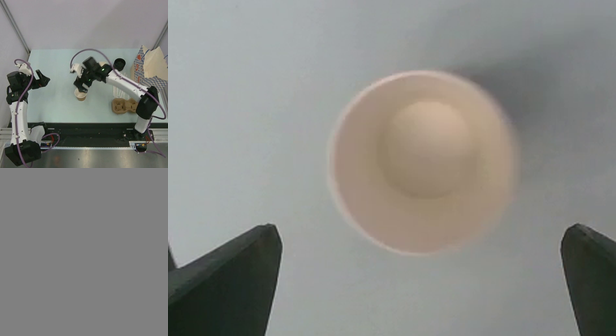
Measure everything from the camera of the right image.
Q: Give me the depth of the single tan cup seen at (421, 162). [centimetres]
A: 32.1
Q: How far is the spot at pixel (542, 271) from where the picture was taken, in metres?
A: 0.321
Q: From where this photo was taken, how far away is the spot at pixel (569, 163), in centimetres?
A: 31.1
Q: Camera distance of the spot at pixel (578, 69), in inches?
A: 12.0
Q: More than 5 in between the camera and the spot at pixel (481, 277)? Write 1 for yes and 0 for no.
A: 1
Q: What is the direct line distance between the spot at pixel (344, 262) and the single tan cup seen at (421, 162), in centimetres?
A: 8.3
